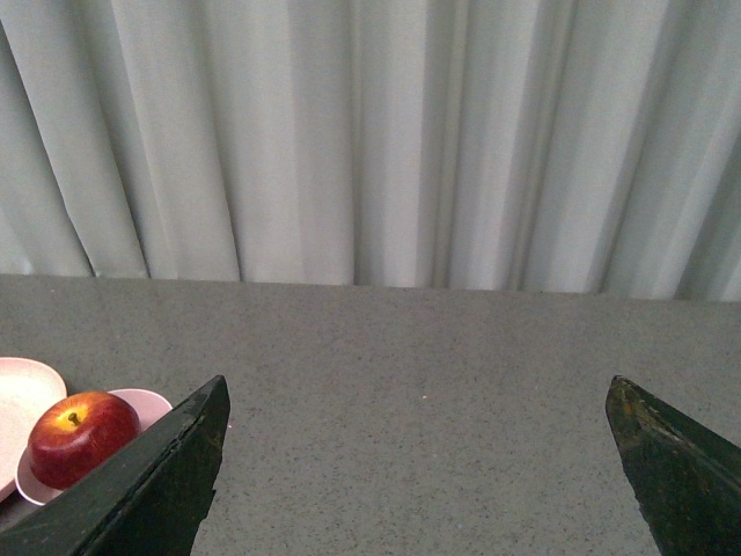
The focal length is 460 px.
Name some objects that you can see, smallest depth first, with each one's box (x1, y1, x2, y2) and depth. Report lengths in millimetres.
1. red apple: [28, 392, 140, 490]; 355 mm
2. light pink plate: [15, 389, 171, 506]; 438 mm
3. light pink plate: [0, 357, 67, 502]; 498 mm
4. white curtain: [0, 0, 741, 300]; 607 mm

